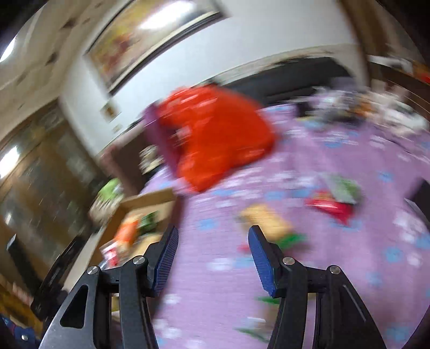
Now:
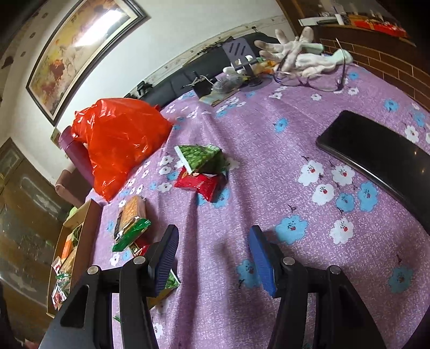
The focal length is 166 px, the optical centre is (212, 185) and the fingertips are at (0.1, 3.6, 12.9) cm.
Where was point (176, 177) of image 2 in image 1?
[305, 195]
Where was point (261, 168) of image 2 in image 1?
[379, 208]
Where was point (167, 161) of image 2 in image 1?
[289, 176]
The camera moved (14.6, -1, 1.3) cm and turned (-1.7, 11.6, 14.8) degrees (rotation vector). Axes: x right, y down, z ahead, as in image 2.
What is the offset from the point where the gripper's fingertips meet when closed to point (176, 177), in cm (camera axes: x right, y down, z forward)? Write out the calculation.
In image 1: (305, 195)
Lens distortion: too large to triangulate
Estimated depth ≈ 24.1 cm
Right of the camera ≈ -5.4 cm
Down from the camera ≈ -1.2 cm
Offset = (right, down, depth) - fingertips = (-5.4, -1.2, 24.1) - (0.1, 3.6, 12.9) = (-5.5, -4.8, 11.2) cm
Between the fingers? no
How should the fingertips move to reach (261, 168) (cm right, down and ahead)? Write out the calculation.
In image 1: (379, 208)
Lens distortion: too large to triangulate
Estimated depth ≈ 16.7 cm
Right of the camera ≈ 5.1 cm
Down from the camera ≈ -1.8 cm
Offset = (right, down, depth) - fingertips = (5.1, -1.8, 16.7) - (0.1, 3.6, 12.9) = (5.0, -5.4, 3.8) cm
Between the fingers? no
